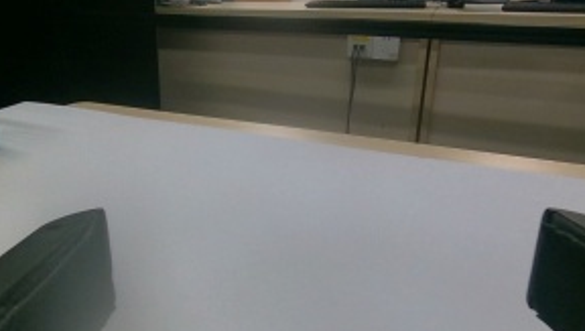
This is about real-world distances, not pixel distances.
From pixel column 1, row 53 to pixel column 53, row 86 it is 0.15 m.
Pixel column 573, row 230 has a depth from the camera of 0.08 m.
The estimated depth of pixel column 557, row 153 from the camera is 1.38 m.
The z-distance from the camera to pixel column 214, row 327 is 0.22 m.
